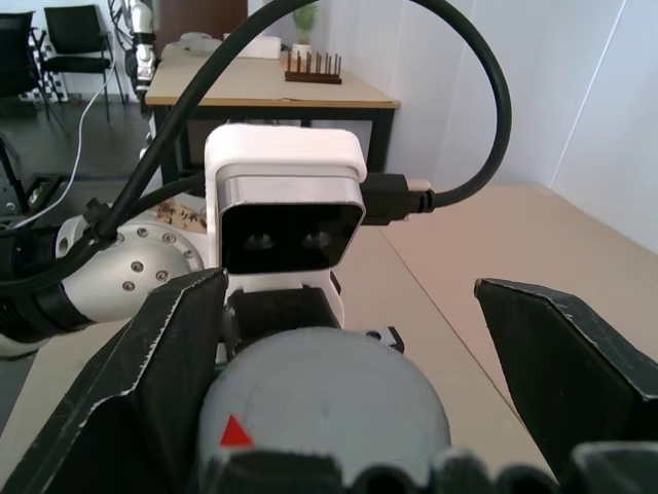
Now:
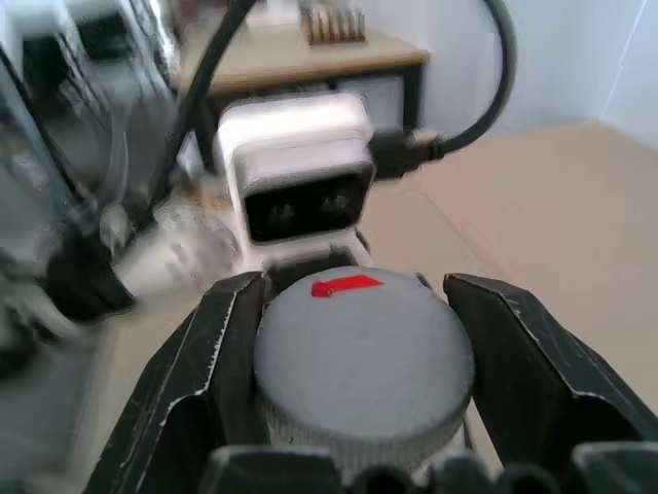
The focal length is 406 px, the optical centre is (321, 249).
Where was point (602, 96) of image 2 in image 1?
[553, 164]
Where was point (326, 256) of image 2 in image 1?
[297, 294]
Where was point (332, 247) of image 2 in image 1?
[305, 286]
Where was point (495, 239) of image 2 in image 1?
[450, 287]
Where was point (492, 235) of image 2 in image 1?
[449, 283]
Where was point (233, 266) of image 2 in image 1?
hidden
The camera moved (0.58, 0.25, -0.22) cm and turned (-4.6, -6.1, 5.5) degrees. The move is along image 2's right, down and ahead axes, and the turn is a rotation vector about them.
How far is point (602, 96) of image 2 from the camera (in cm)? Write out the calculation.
Match in image 1: (553, 164)
Lens distortion: too large to triangulate
Estimated depth ≈ 70.3 cm
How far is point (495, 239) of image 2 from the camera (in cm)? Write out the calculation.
Match in image 1: (450, 287)
Lens distortion: small
With the camera's turn undone = (450, 287) rotated by (4.6, 6.1, -5.5) degrees = (501, 240)
Disparity in x = 501 - 495 = 6 px, too small to triangulate
Estimated depth ≈ 49.4 cm
